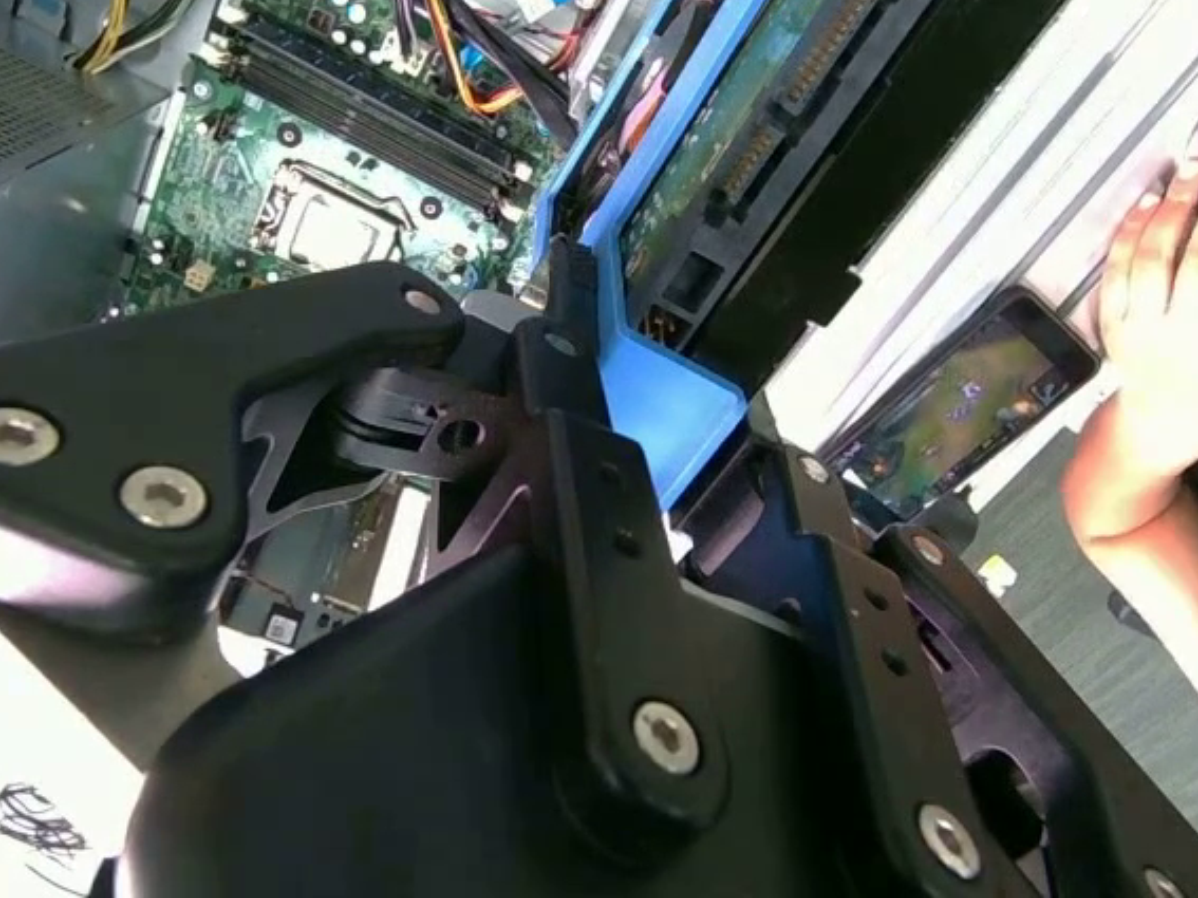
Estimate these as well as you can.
At full length, the phone measures close to 145 mm.
From the look of it, the phone is 473 mm from the camera.
